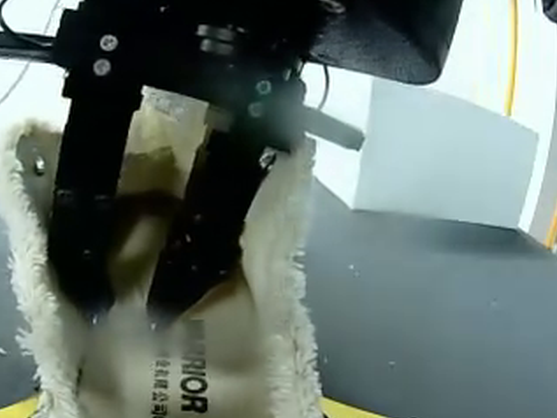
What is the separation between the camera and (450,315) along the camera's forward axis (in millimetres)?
217

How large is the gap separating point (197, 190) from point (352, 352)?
11.1 centimetres

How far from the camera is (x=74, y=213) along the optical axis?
0.351 feet

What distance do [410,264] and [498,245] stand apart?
0.588 feet

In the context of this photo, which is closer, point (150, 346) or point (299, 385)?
point (299, 385)

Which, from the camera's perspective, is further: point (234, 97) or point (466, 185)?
point (466, 185)

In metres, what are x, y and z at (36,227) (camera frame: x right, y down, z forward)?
(-0.071, 0.003, 0.093)

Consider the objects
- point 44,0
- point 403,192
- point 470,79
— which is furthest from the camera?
point 470,79

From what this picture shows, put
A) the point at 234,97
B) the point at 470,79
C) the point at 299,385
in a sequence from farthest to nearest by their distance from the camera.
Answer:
1. the point at 470,79
2. the point at 234,97
3. the point at 299,385

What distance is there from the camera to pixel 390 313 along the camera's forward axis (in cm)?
20.9

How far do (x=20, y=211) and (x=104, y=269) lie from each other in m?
0.038

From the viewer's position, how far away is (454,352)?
0.182 m

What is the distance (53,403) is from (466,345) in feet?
0.687

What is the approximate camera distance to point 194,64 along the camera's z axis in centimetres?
10.0

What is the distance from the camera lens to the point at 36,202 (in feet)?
0.331

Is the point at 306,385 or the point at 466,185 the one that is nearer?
the point at 306,385

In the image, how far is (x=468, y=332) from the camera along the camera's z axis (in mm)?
202

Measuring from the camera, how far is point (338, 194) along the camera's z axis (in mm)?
414

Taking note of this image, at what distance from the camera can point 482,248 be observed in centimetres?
34.9

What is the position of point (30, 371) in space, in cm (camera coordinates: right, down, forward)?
(-9.8, 6.4, 11.5)

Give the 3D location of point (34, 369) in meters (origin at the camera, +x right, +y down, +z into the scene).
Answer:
(-0.097, 0.064, 0.116)

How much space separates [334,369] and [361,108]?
0.275 metres
